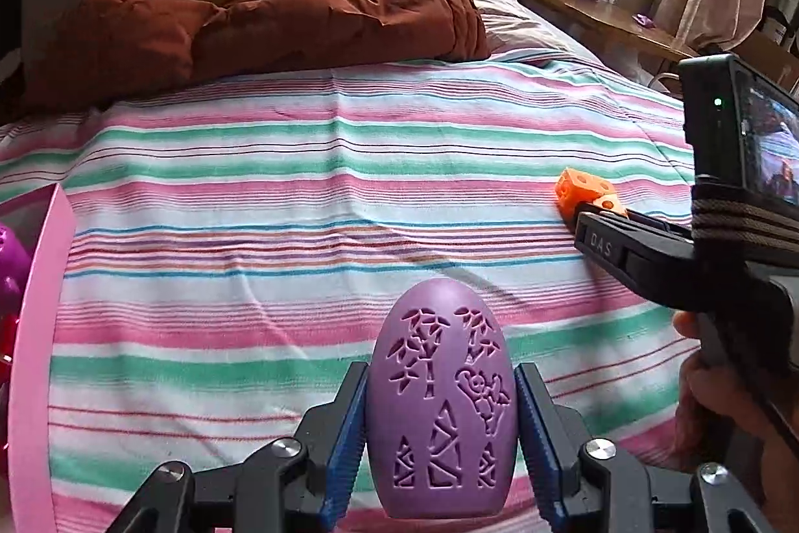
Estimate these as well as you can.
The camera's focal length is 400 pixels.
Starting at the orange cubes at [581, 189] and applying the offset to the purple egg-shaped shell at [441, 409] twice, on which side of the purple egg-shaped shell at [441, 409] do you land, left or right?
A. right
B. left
B

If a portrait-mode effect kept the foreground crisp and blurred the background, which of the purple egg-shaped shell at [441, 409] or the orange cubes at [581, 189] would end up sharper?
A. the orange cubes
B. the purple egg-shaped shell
B

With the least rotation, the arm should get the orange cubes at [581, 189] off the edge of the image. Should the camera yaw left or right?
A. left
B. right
A

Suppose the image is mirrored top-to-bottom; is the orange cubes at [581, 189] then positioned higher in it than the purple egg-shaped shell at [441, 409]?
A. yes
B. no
B

